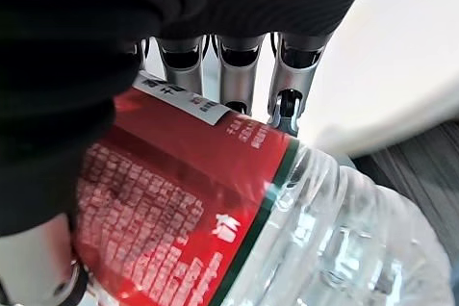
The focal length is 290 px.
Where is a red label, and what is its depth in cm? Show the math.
Location: (173, 185)
Edge pixels: (118, 301), (201, 120)
Span in pixels = √((201 − 118)² + (301 − 120)²) = 199 px
True span ≈ 5.5 cm
Depth = focal length × true span / span in pixels = 290 × 5.5 / 199 = 8.0 cm
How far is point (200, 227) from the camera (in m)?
0.075
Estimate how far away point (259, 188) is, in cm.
7.8
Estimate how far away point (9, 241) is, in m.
0.063
